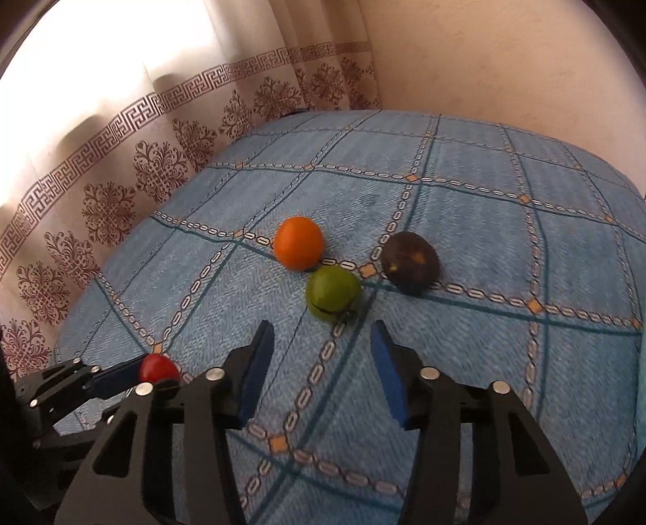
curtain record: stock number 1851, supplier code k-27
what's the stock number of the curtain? it's 1851
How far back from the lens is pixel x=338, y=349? 14.2 cm
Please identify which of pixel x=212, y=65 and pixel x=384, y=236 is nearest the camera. pixel x=384, y=236
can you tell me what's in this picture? a black gripper is reaching over a blue denim-look quilted surface with a few small round things on it, next to a patterned curtain and a plain wall.
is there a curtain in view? yes, there's a patterned curtain on the left.
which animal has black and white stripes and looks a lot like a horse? a zebra
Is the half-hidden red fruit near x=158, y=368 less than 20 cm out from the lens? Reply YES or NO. YES
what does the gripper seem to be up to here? it looks like it's picking up or sorting small round fruit-like items.
